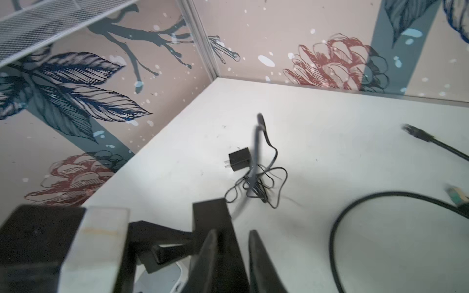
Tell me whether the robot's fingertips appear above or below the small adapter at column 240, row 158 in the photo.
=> Below.
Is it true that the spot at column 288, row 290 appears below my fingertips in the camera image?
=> Yes.
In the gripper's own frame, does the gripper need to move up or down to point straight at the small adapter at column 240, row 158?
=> down
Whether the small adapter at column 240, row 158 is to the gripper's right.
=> Yes.
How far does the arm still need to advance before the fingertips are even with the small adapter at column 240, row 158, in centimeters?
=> 25.1
